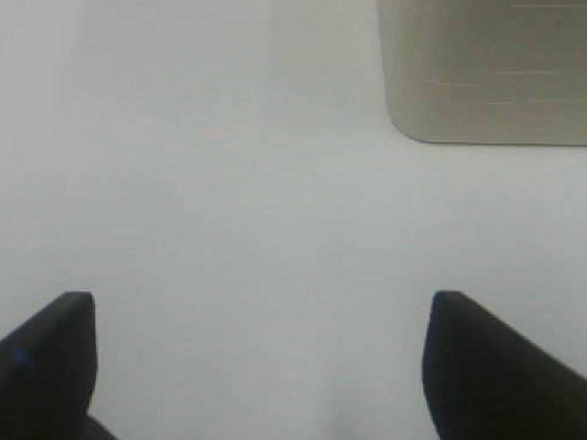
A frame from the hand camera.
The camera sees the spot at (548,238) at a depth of 0.37m.
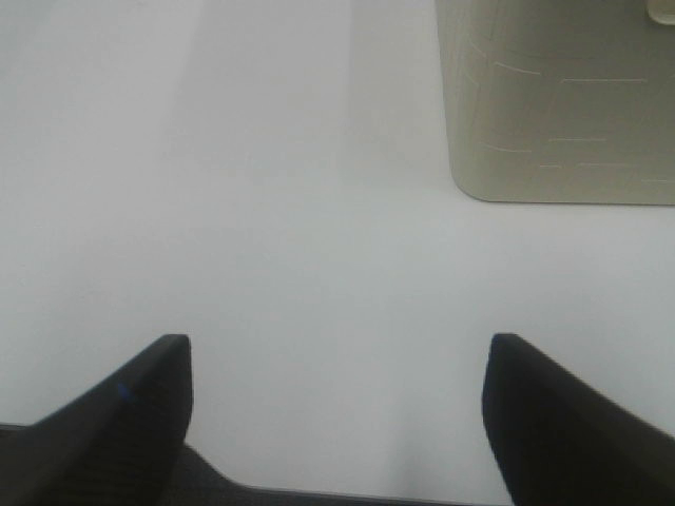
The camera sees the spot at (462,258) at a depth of 0.38m.
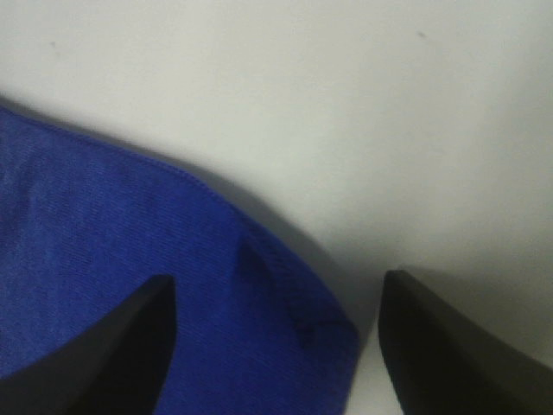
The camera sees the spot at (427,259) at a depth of 0.12m.
